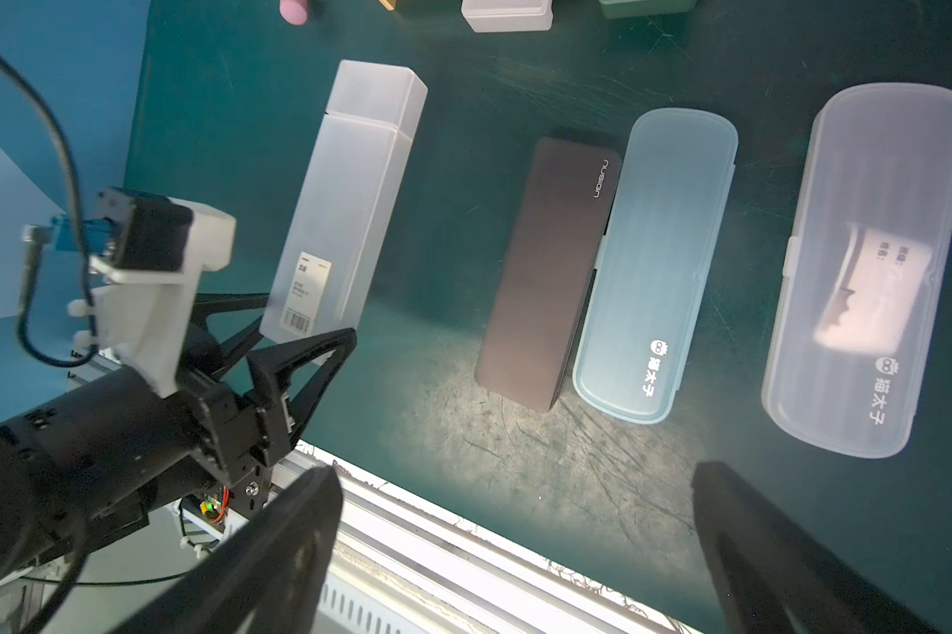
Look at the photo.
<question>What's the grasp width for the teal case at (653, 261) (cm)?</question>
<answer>7.6 centimeters.</answer>
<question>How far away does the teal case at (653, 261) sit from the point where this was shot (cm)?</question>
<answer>28.1 centimeters.</answer>
